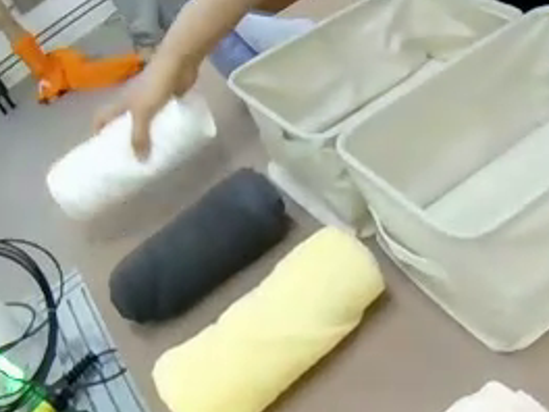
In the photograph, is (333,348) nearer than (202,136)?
Yes

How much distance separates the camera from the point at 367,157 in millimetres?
708

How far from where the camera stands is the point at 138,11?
3.480 m

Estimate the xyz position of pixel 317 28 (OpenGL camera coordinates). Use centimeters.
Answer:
(4.7, 21.4, -89.2)

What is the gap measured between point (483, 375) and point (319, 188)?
28.2 centimetres

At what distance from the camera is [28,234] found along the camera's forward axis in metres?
2.951

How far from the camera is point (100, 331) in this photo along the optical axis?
109.4 centimetres

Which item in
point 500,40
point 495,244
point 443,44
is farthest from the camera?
point 443,44

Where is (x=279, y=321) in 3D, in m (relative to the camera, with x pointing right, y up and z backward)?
(0.004, -0.098, -0.643)

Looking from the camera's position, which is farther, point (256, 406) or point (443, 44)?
point (443, 44)

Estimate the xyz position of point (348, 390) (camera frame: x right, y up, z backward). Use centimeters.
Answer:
(6.3, -16.0, -64.2)

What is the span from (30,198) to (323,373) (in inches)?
107.95

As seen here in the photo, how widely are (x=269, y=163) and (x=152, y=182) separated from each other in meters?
0.194

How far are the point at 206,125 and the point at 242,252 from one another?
227 mm

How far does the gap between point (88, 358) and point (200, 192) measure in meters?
0.294

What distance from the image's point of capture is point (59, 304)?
1.203 m

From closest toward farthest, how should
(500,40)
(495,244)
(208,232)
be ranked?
1. (495,244)
2. (500,40)
3. (208,232)

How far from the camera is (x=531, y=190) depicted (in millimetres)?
718

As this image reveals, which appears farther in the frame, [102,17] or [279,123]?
[102,17]

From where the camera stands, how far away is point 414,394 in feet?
1.992

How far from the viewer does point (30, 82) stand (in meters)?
4.280

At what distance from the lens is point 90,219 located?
105.0cm

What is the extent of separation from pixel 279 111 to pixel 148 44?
286.1cm
